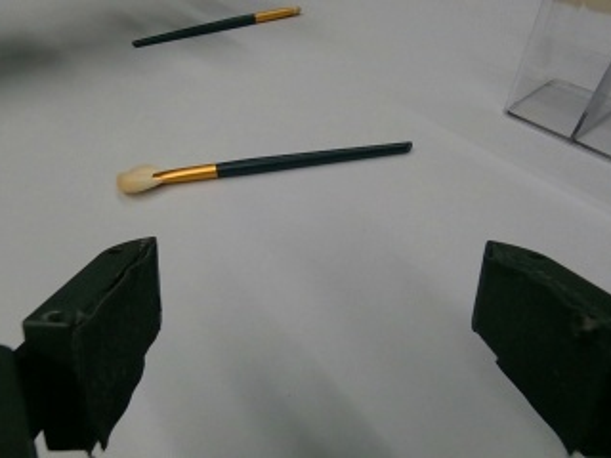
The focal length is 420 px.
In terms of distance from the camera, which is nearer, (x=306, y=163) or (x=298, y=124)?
(x=306, y=163)

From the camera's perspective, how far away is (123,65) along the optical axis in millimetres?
323

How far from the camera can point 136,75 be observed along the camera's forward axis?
0.311m

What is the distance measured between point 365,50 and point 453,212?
17.5 centimetres

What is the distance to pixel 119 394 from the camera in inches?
2.89

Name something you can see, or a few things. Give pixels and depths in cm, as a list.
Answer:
- fluffy brush (273, 165): 22.2 cm

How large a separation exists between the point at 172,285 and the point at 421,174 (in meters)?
0.134

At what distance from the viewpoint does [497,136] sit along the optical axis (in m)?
0.237

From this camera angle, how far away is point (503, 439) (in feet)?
0.434

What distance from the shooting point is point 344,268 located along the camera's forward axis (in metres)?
0.179

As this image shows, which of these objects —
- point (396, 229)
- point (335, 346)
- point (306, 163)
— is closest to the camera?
point (335, 346)

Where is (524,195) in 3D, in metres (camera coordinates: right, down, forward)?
(0.104, -0.016, 0.205)

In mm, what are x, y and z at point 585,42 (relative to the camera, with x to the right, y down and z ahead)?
(133, -89, 208)

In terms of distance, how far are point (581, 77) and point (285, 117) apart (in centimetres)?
15.7

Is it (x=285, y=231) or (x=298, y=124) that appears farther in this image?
(x=298, y=124)

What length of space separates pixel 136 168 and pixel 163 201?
0.029 meters

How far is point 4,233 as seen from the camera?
0.661ft

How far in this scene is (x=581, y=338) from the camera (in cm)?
6.9
